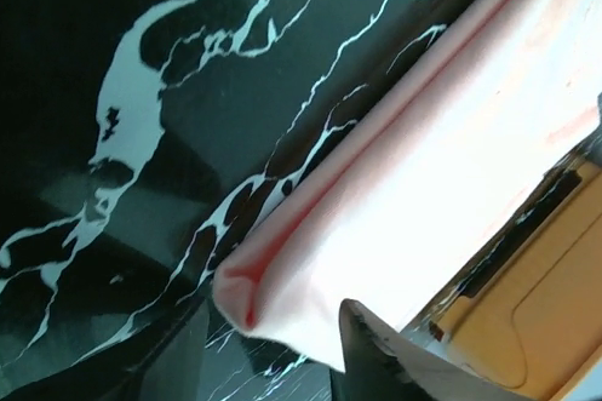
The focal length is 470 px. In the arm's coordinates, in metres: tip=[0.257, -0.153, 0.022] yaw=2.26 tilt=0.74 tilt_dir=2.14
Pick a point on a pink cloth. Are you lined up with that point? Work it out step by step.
Pink cloth: at (457, 145)
Spot straight below the gripper: (268, 311)
Error right in the image ≈ 0.094 m
Error up in the image ≈ 0.013 m
Image right, in the arm's axes = (cos(yaw), sin(yaw)) = (cos(2.26), sin(2.26)) = (-0.636, 0.772)
Image up, in the arm's axes = (-sin(yaw), cos(yaw)) = (-0.772, -0.636)
Move = error right · image right + error up · image up = 0.094 · (-0.636, 0.772) + 0.013 · (-0.772, -0.636) = (-0.070, 0.064) m
Target = tip + move = (0.257, -0.153) + (-0.070, 0.064) = (0.187, -0.089) m
Distance to move = √((-0.070)² + 0.064²) = 0.095 m
Lined up (within 0.02 m)? 0.095 ≥ 0.02, so no
